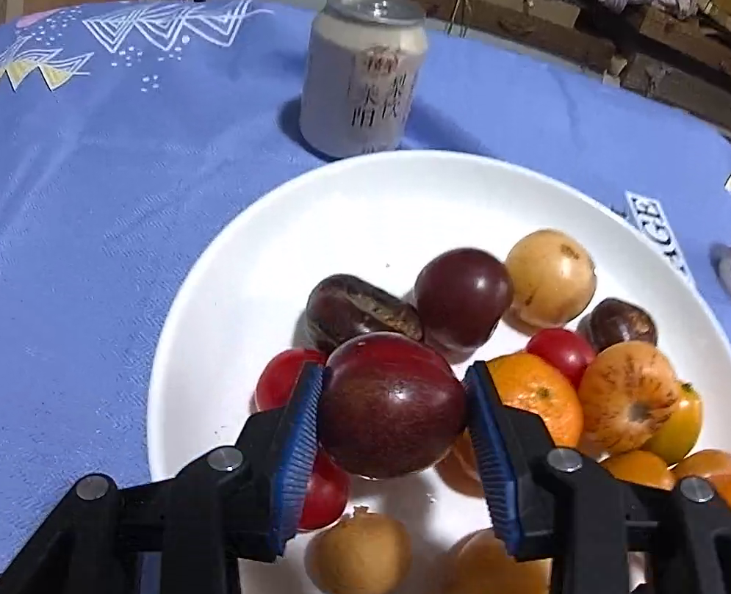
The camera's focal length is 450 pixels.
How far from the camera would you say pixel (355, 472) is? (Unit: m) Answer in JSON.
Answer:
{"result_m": 0.111}
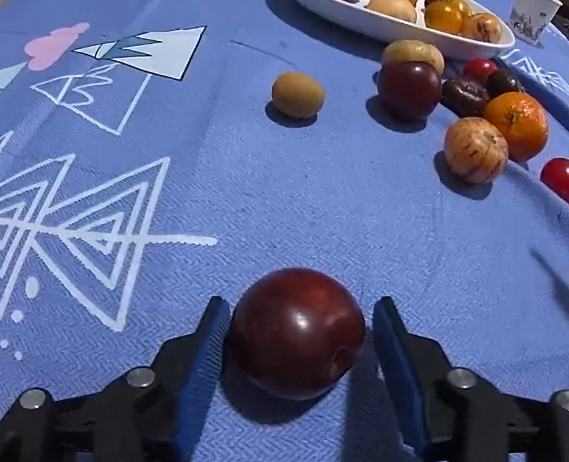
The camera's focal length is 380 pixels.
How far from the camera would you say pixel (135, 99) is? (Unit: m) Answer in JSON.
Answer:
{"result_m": 0.201}
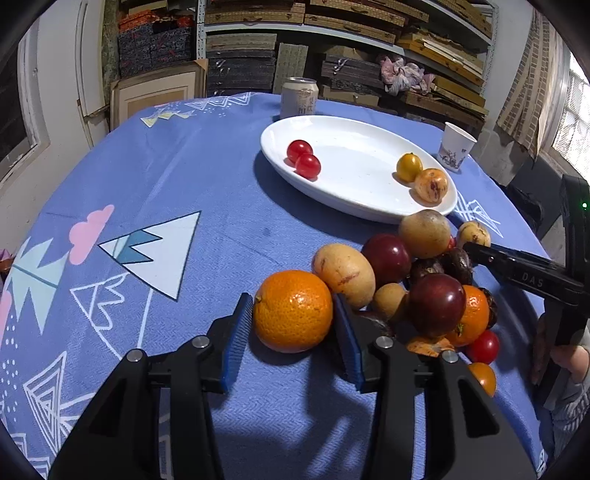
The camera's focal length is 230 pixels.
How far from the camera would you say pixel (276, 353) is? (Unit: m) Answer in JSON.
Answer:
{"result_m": 0.127}
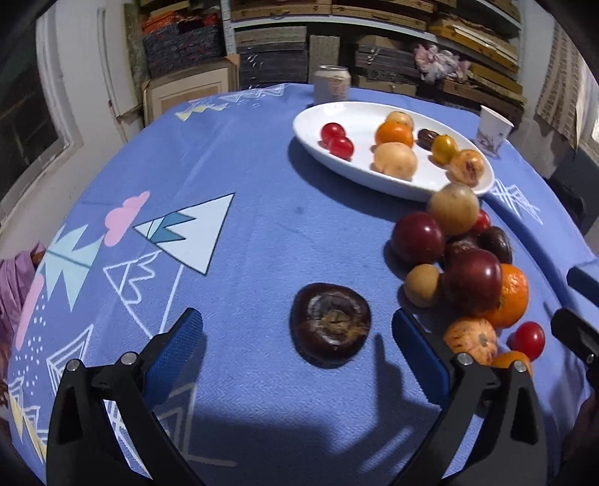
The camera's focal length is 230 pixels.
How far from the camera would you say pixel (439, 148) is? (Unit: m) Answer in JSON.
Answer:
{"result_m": 0.220}
